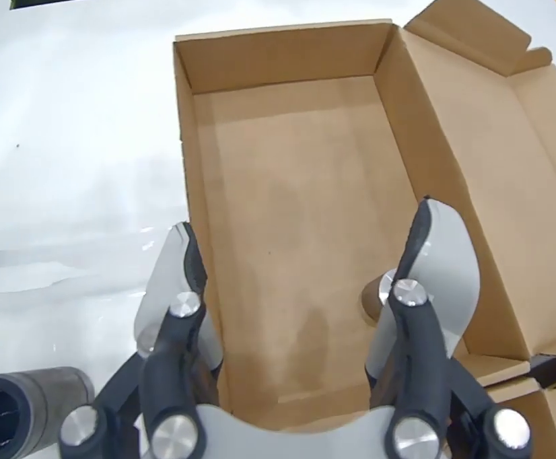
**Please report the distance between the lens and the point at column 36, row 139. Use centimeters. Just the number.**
33.1

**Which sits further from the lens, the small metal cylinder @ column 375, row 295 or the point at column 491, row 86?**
point at column 491, row 86

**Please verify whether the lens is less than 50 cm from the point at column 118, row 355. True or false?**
true

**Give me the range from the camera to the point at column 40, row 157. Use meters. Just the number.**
0.325

